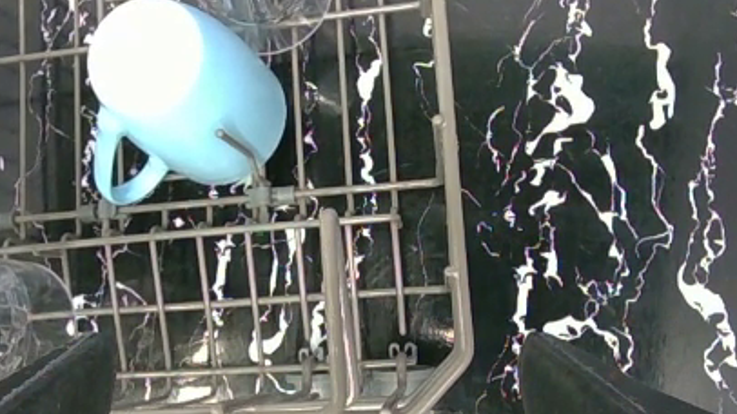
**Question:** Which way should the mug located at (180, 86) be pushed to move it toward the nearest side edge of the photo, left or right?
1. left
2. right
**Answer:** 1

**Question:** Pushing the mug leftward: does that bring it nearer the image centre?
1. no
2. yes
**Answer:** 1

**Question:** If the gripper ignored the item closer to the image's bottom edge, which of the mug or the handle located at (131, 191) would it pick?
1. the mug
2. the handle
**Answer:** 1

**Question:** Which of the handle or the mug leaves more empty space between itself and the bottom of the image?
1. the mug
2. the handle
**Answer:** 1

